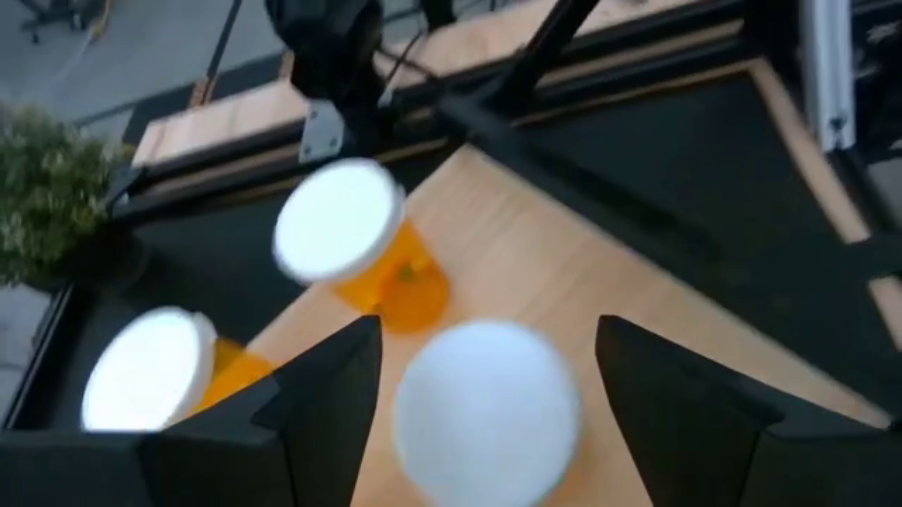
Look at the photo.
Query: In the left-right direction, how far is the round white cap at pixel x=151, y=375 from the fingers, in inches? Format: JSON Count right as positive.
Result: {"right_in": -4.2}
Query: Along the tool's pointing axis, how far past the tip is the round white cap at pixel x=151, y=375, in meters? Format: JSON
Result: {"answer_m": 0.025}
